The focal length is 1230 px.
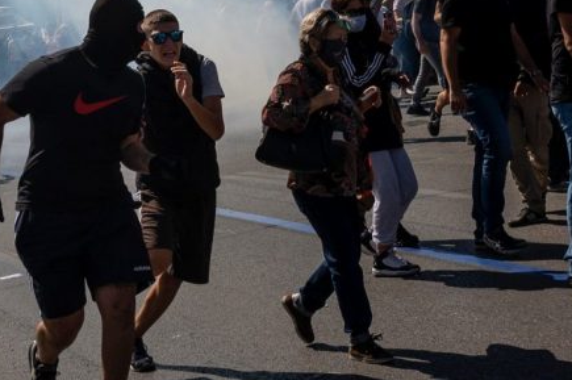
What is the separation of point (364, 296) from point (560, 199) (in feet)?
12.7

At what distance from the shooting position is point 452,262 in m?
7.35

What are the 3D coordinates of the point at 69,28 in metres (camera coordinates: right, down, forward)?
(-6.49, -4.84, 36.70)

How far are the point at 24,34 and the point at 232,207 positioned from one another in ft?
105

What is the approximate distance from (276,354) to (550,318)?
131cm

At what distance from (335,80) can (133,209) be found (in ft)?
3.78

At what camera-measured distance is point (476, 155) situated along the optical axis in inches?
294

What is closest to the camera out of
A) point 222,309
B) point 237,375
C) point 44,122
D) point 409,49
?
point 44,122

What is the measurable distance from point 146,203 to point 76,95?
1.12 meters

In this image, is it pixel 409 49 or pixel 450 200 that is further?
pixel 409 49

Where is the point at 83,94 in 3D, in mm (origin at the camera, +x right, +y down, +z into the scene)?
(-752, -356, 4551)

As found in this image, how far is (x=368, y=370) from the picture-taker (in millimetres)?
5402

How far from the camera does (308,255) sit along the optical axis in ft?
26.3

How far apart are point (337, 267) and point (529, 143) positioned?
3.31 metres

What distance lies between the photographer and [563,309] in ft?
19.6

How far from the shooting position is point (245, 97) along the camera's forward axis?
77.4 ft

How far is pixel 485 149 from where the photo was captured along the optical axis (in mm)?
7299

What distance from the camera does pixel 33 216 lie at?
461 cm

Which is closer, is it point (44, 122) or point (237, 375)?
point (44, 122)

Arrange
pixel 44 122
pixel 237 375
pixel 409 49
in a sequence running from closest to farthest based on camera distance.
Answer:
pixel 44 122 < pixel 237 375 < pixel 409 49

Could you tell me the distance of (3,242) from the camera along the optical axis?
9876 mm

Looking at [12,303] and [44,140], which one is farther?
[12,303]

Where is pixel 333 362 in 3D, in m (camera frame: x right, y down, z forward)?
(0.21, 0.78, 5.57)
